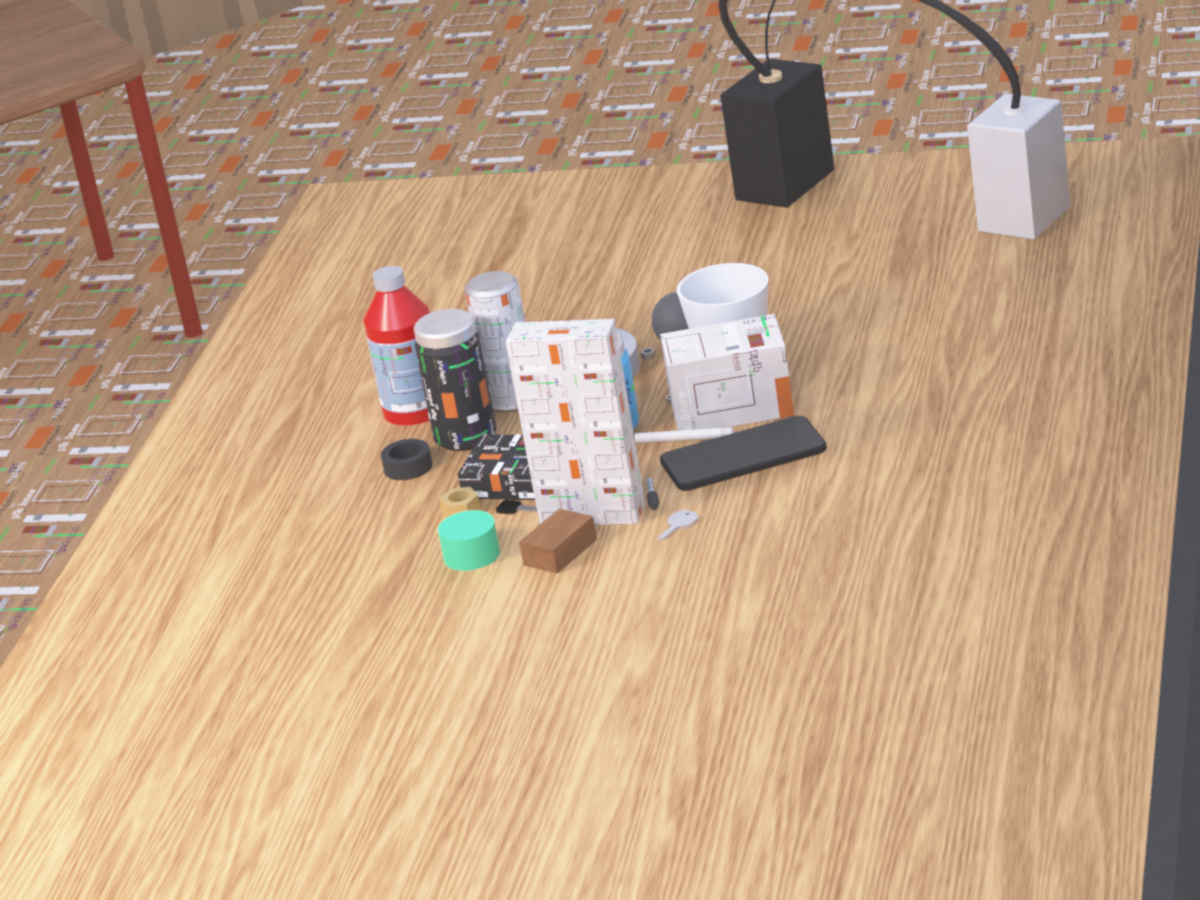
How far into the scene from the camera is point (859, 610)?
2718 millimetres

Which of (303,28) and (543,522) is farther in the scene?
(303,28)

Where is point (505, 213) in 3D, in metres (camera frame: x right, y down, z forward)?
(-0.106, -0.265, 3.548)

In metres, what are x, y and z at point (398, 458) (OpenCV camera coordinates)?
(-0.196, 0.008, 3.072)

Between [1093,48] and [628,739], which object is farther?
[1093,48]

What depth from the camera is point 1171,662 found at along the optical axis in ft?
7.30

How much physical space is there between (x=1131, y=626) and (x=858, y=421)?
45.8 centimetres

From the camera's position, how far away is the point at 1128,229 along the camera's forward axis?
3.28 metres

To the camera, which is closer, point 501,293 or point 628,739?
point 628,739

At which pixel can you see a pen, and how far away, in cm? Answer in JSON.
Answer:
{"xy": [681, 435], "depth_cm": 302.2}

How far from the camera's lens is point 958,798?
2460mm

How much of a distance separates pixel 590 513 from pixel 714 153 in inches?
92.43

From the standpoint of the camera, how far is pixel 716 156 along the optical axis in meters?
5.17

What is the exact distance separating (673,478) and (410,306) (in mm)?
336

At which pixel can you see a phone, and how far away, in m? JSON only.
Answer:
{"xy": [742, 453], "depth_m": 2.972}

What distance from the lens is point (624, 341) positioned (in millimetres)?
3175

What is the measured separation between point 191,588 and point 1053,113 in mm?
1034

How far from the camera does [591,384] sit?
2.84 metres

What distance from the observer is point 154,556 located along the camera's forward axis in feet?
9.80
